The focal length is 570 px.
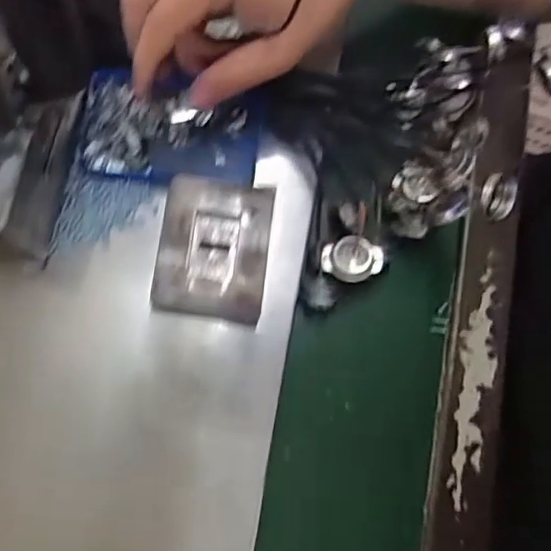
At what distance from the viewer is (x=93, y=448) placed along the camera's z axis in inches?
13.66

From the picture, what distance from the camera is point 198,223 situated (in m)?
0.341

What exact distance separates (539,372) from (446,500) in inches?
5.94

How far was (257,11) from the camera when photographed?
293 millimetres

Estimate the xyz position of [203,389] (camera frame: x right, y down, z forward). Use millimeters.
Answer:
(-48, 73, 368)

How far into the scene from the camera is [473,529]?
359 mm

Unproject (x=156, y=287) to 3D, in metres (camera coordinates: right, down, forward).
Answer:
(-0.068, 0.007, 0.320)

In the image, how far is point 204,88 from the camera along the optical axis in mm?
316

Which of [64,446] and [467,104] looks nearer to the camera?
[64,446]

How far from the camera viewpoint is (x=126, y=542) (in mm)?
337

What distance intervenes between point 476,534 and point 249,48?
31.1 cm

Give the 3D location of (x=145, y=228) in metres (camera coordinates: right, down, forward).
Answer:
(-0.084, -0.031, 0.357)

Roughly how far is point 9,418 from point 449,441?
274 mm

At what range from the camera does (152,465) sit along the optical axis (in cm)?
34.9

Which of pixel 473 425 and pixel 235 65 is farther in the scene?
pixel 473 425

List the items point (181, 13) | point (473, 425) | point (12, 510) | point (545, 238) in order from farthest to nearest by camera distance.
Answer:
point (545, 238), point (473, 425), point (12, 510), point (181, 13)

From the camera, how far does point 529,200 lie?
46.2 centimetres

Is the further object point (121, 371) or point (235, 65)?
point (121, 371)

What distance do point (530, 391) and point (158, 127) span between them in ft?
1.123

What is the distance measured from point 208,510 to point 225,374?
82 mm

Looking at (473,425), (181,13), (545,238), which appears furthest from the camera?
(545,238)

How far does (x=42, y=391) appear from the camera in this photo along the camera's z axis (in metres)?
0.350

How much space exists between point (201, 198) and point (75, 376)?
142mm
